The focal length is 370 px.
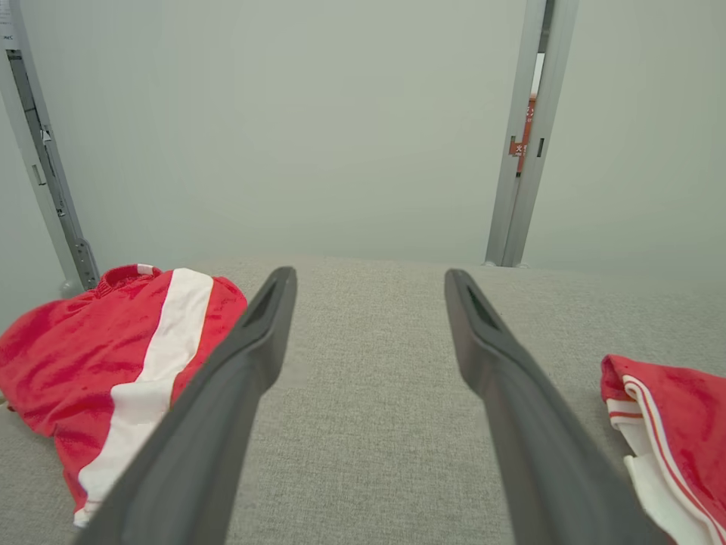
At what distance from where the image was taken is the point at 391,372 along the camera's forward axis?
304mm

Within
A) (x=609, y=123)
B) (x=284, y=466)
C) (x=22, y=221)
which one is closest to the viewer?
(x=284, y=466)

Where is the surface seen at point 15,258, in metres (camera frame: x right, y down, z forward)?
(-0.574, -0.022, 0.574)

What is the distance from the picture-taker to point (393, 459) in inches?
9.48

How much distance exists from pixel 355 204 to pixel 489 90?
0.331 m

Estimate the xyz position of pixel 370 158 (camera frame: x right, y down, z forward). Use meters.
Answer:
(0.016, -0.230, 0.732)

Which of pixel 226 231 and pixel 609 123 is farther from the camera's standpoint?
pixel 226 231

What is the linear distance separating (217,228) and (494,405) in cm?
85.8

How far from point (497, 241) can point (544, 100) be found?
281 millimetres

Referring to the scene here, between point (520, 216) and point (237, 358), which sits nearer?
point (237, 358)

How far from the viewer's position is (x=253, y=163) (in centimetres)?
76.1

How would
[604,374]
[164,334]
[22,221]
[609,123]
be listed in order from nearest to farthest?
1. [604,374]
2. [164,334]
3. [22,221]
4. [609,123]

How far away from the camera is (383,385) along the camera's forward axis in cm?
29.3

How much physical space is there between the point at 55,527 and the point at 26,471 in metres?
0.056

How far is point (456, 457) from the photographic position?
9.49 inches

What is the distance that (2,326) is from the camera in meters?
0.564

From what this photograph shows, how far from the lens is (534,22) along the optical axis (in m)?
0.600

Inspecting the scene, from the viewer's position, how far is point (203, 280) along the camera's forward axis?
1.201 feet

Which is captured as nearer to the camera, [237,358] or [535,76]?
[237,358]

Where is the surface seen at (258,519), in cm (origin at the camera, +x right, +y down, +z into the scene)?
(-6.0, 14.1, 21.0)

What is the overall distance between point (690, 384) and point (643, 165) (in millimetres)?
608

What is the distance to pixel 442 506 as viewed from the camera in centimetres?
21.7

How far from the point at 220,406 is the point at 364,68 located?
2.341 ft
